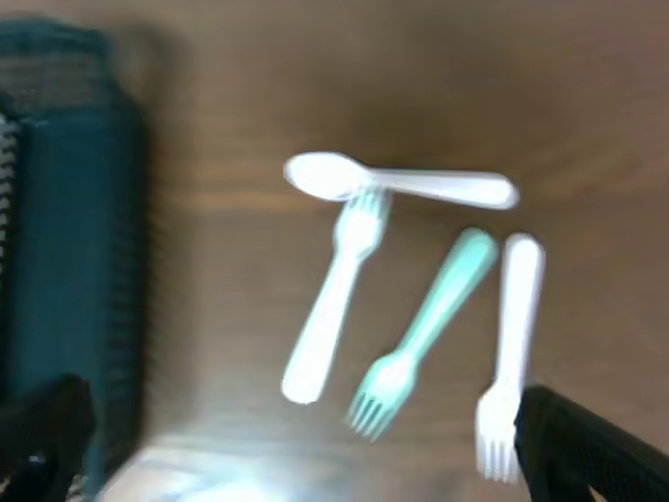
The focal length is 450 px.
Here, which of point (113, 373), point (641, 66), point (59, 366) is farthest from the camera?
point (641, 66)

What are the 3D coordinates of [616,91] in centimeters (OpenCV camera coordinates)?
(21.0, -11.9, 35.0)

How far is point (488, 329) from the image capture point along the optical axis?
320mm

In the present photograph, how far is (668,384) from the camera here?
1.030 ft

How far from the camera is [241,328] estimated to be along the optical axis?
32.0 centimetres

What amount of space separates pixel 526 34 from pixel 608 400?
10.76 inches

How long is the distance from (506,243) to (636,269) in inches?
3.50

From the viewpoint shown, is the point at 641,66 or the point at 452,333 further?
the point at 641,66

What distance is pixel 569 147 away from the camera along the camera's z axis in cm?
34.3

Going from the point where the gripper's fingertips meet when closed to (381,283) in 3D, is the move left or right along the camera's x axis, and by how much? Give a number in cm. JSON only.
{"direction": "right", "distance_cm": 4.0}

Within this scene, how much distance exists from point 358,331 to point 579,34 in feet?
0.930

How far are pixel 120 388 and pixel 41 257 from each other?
123 millimetres

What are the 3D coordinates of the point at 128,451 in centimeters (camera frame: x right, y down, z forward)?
(-13.7, 13.4, 29.1)

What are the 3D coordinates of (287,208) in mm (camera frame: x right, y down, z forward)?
(-35, -32, 335)

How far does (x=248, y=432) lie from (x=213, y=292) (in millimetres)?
101

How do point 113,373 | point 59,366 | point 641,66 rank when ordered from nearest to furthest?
1. point 113,373
2. point 59,366
3. point 641,66

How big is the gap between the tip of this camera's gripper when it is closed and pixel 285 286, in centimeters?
23.2

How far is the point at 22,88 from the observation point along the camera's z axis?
0.996 ft

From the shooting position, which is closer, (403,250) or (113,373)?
(113,373)

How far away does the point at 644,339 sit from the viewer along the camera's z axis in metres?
0.319

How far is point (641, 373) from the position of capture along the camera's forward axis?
0.315 meters

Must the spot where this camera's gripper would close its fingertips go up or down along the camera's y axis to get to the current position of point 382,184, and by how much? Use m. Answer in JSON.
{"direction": "up", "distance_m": 0.083}

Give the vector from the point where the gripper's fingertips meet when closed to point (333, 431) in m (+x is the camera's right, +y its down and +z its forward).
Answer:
(0.006, 0.088, 0.214)

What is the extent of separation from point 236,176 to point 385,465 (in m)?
0.229

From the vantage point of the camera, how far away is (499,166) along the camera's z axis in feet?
1.115

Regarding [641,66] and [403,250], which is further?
[641,66]

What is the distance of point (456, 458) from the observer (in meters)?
0.306
